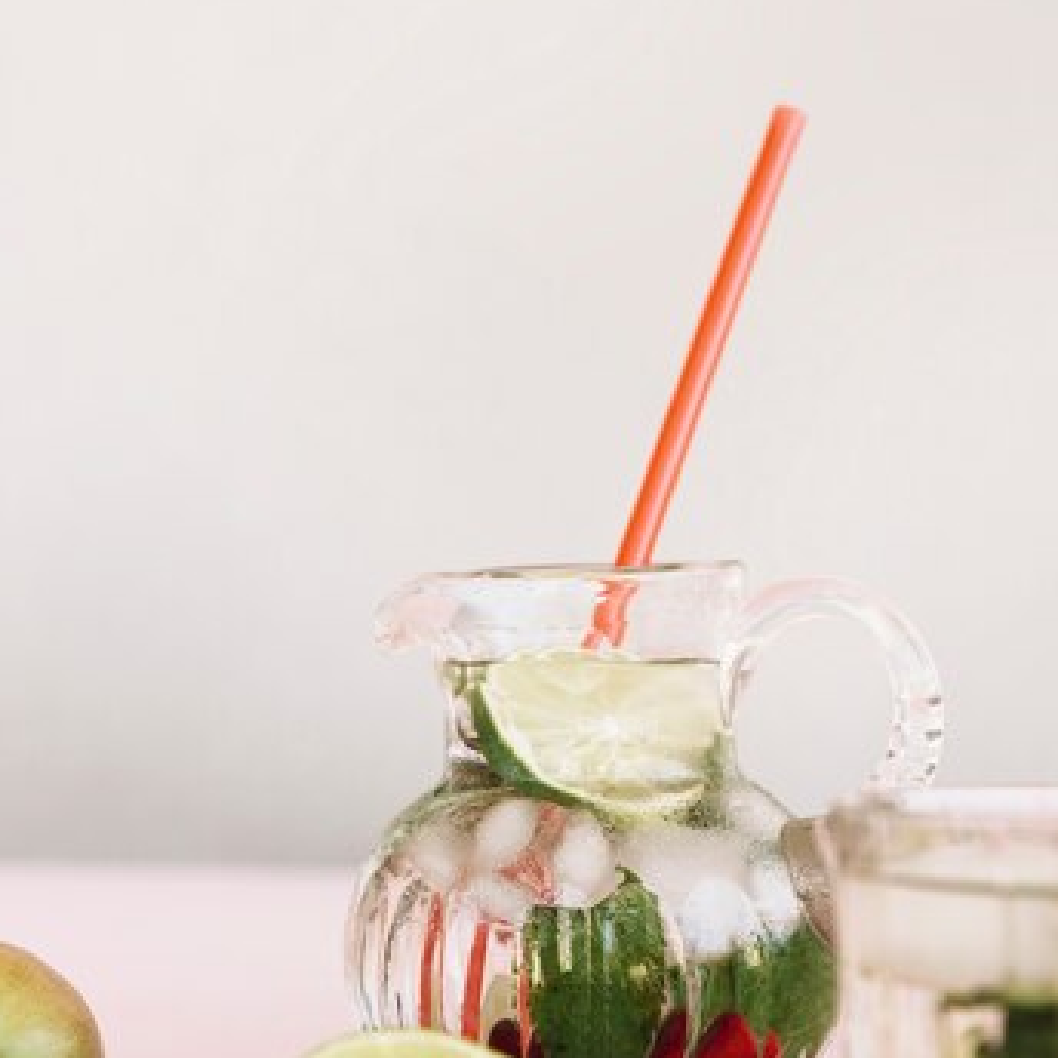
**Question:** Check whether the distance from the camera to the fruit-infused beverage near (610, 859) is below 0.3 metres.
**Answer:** no

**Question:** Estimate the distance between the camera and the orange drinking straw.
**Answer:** 0.737 metres

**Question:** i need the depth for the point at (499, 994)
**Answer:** 0.707 metres

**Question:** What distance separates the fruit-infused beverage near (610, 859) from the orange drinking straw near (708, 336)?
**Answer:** 0.104 metres

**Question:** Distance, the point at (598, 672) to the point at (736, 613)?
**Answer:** 0.031 metres

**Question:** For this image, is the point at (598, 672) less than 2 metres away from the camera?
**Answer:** yes

